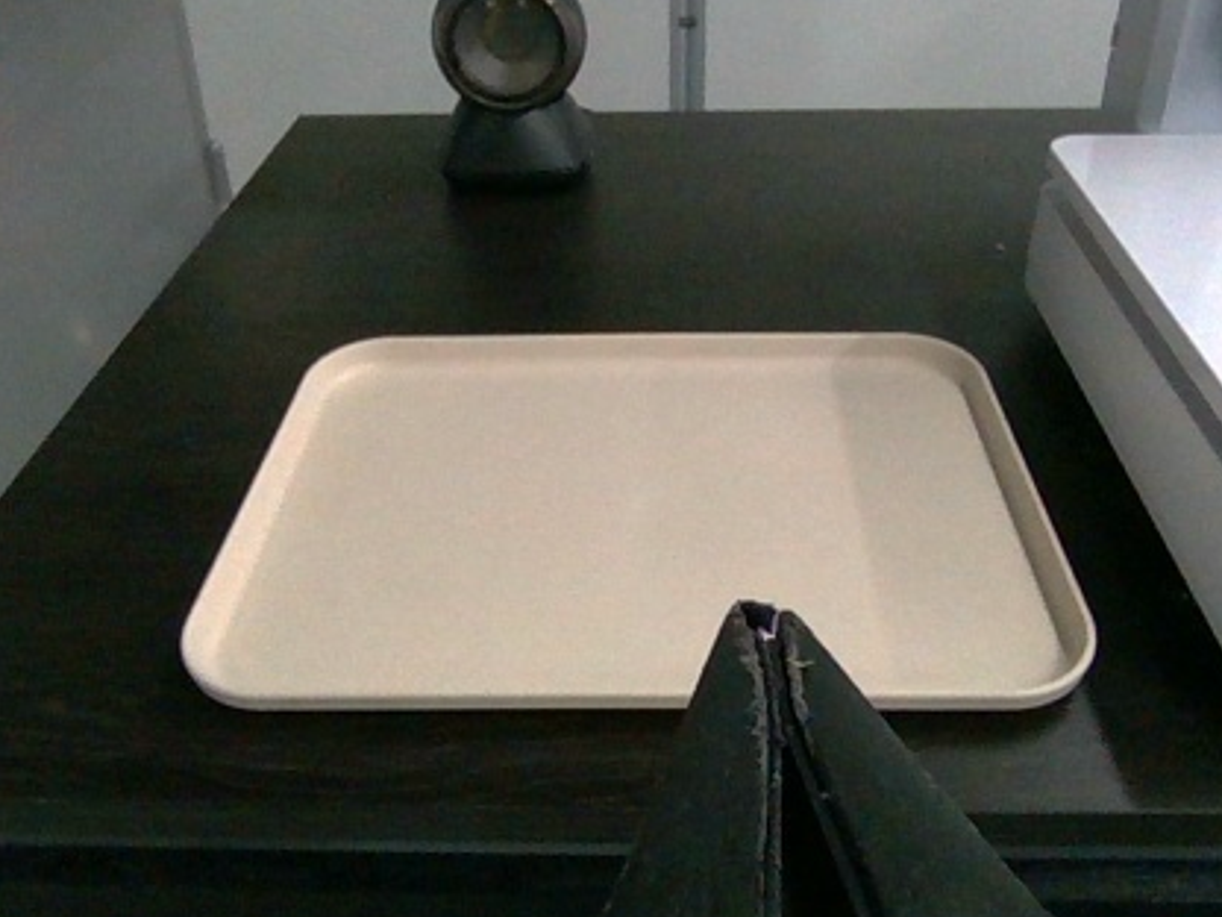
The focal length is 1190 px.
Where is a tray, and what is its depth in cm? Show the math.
Location: (486, 521)
Edges: (236, 521), (1047, 521)
Apparent size = 1047 − 236 = 811 px
True size ≈ 30.0 cm
Depth = focal length × true size / apparent size = 1190 × 30.0 / 811 = 44.0 cm
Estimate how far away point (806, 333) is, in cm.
57.1
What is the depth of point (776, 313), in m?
0.590
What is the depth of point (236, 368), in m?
0.560
